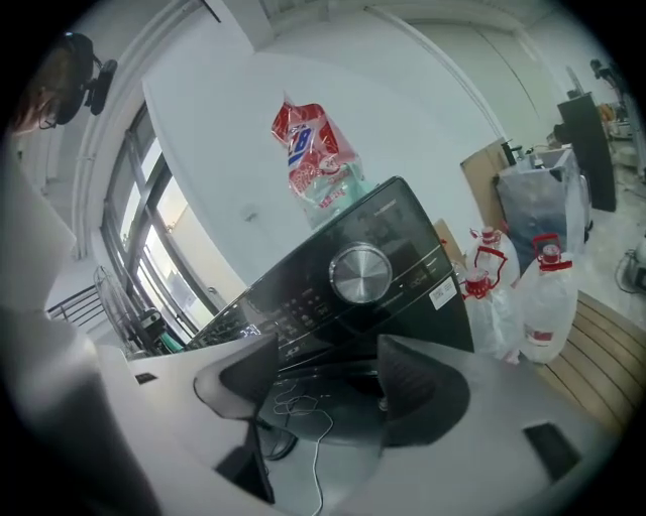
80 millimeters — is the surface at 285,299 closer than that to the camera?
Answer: no
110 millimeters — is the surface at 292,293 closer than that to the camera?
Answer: no
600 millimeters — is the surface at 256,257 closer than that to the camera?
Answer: no
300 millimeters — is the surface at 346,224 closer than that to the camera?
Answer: yes
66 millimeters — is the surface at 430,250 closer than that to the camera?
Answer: no
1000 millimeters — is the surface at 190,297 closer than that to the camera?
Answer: no
